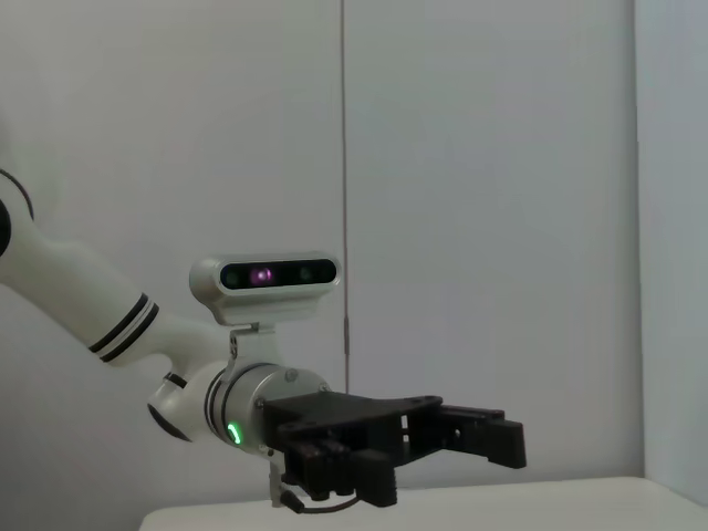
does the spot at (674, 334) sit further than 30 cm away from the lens yes
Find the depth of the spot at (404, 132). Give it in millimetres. 775 mm
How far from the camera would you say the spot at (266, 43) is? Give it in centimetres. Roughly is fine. 74 cm
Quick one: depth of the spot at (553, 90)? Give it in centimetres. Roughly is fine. 80 cm
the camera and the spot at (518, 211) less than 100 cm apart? yes
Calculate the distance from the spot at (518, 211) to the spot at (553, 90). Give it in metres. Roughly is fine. 0.15 m
